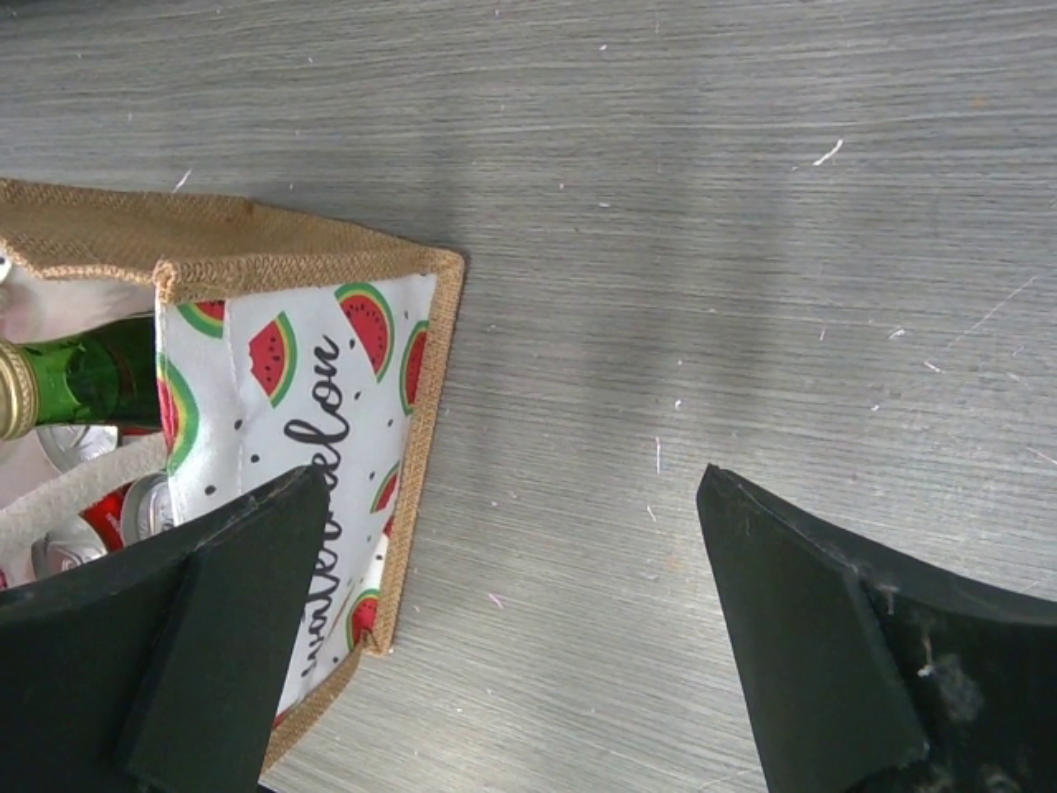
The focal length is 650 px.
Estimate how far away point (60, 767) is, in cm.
6.8
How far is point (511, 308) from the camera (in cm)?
30.3
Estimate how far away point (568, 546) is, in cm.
30.8
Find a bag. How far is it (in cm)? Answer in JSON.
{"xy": [367, 446], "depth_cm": 28.5}
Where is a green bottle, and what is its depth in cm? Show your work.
Location: (83, 377)
Edge pixels: (74, 335), (80, 425)
Size in pixels = √((80 − 74)² + (425 − 335)²) = 90 px
True size ≈ 2.8 cm
Depth = focal length × true size ÷ size in pixels = 650 × 2.8 ÷ 90 = 20.2 cm
